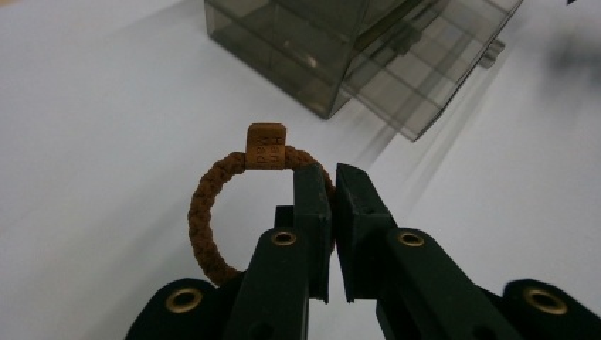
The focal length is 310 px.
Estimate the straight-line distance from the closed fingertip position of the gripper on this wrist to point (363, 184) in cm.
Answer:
2.3

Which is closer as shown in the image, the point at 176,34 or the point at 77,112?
the point at 77,112

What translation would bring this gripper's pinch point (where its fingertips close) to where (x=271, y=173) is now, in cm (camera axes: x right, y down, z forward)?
(-3.0, -0.5, 10.1)

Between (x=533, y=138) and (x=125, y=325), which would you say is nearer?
(x=125, y=325)

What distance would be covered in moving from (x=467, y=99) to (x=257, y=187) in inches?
8.51

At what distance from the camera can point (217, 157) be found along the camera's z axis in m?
0.213

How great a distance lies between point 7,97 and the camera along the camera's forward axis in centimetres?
20.9

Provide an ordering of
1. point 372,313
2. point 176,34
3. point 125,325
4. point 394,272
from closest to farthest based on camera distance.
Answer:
point 394,272
point 125,325
point 372,313
point 176,34

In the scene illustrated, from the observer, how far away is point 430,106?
0.181 m

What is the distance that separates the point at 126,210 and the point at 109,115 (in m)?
0.075

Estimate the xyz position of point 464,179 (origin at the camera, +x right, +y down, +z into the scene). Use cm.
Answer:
(12.8, 0.7, 24.1)

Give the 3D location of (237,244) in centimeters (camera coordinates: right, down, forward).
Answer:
(-3.8, 4.5, 18.6)

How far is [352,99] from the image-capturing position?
261mm

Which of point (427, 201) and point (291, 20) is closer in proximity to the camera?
point (291, 20)

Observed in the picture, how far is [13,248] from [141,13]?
0.690 feet

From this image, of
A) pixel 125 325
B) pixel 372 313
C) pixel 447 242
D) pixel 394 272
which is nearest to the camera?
pixel 394 272

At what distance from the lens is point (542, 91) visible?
311 millimetres

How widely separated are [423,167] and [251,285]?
0.693ft

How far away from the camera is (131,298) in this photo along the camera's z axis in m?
0.164

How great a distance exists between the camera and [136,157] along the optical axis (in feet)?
0.666

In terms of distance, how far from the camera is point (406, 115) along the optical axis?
0.636 feet

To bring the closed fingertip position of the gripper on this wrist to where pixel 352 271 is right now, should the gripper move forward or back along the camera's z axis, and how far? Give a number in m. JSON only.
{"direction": "back", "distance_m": 0.034}

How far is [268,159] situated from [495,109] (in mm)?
274

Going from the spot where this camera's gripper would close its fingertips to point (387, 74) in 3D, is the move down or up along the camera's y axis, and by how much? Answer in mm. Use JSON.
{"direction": "up", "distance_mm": 65}

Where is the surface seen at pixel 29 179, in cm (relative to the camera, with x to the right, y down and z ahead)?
(-16.5, 0.5, 18.5)

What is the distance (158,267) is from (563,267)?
27.1 cm

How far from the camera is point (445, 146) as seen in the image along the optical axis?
0.254 m
